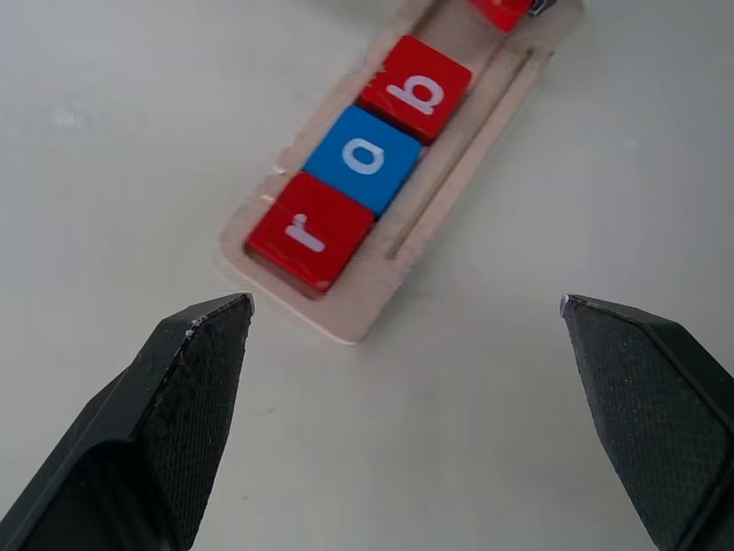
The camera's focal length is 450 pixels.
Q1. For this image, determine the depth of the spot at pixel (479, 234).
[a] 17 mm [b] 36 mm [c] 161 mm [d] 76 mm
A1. c

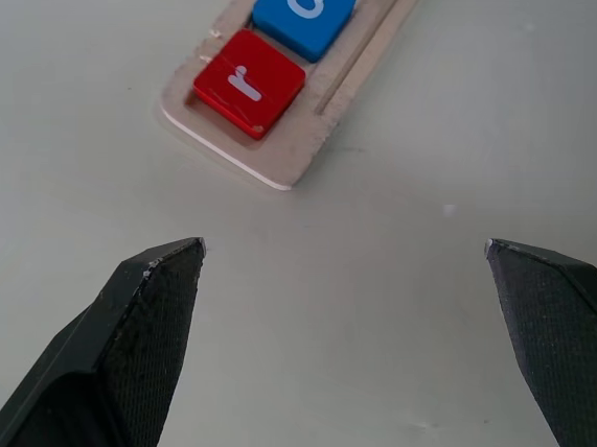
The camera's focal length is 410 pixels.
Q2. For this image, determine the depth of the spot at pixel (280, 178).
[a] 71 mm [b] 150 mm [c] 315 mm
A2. b

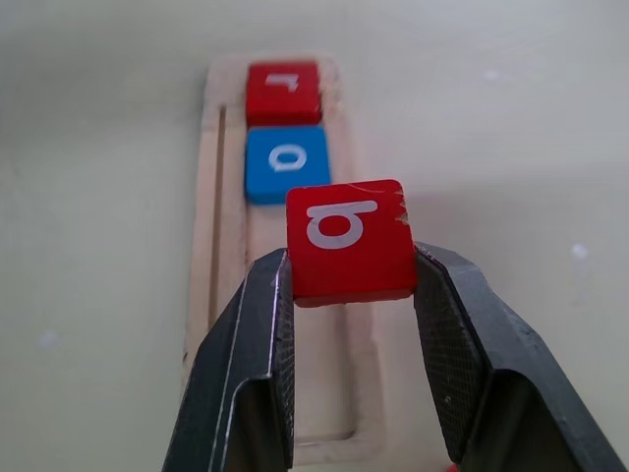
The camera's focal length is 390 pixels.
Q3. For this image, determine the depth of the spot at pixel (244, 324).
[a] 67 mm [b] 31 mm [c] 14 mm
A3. a

